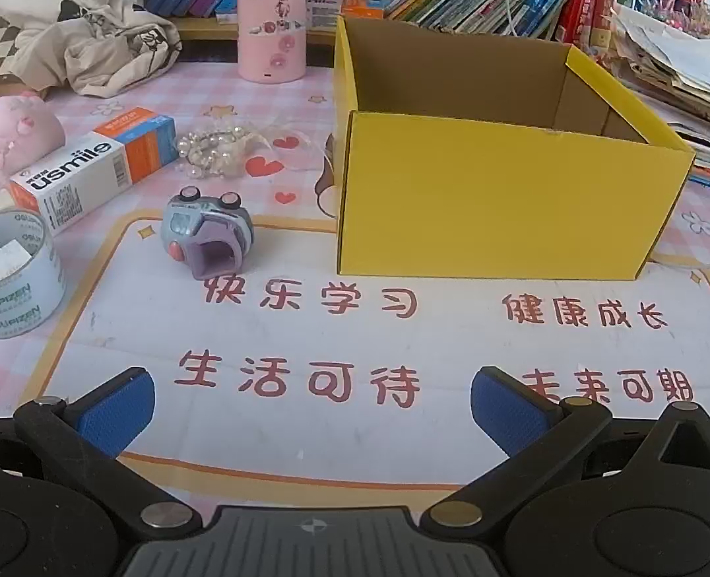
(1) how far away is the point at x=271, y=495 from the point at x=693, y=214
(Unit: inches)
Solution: 19.5
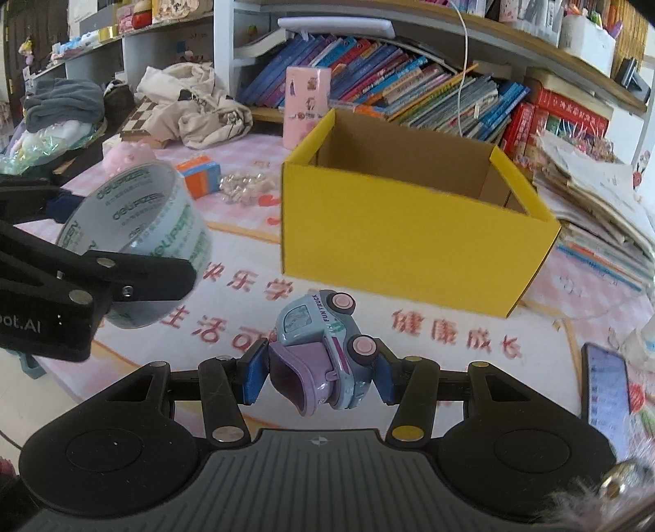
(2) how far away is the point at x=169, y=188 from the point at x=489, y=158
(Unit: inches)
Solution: 15.8
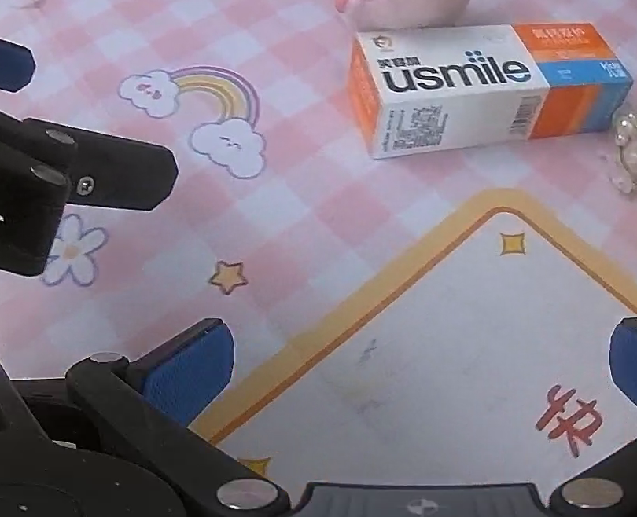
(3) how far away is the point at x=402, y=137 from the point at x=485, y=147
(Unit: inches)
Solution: 2.0
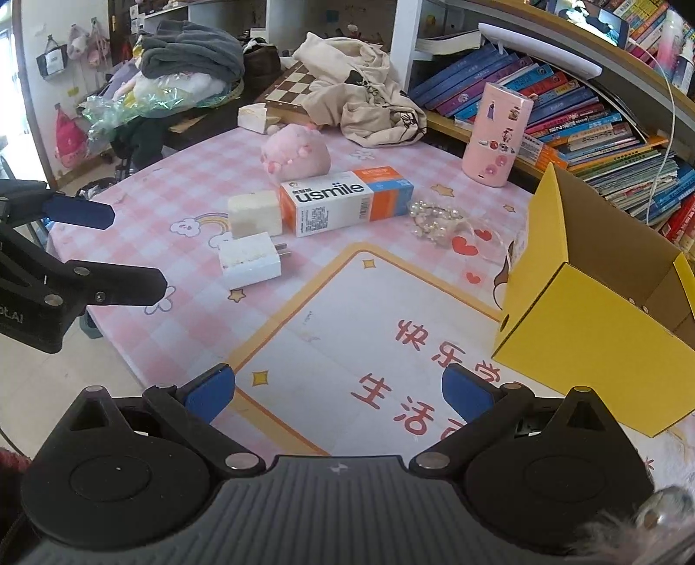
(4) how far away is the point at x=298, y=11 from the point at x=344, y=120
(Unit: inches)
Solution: 20.6
